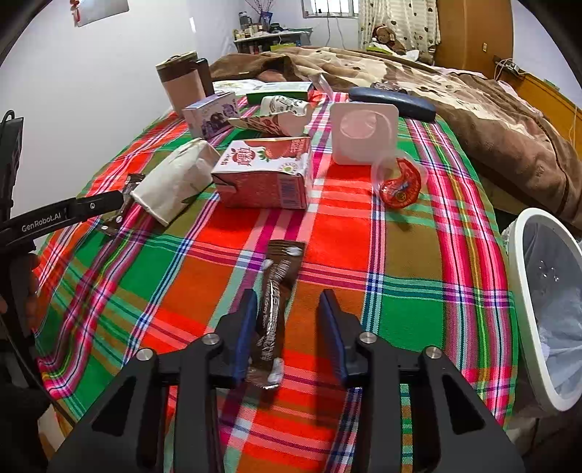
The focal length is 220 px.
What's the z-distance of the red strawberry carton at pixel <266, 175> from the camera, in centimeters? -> Approximately 14.7 cm
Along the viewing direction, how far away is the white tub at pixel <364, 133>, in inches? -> Approximately 6.8 in
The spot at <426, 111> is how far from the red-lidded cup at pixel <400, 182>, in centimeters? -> Approximately 23.3 cm
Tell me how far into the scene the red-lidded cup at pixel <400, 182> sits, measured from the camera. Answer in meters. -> Approximately 0.143 m
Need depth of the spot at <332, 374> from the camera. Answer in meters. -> Approximately 0.096 m
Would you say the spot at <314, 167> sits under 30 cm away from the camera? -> Yes
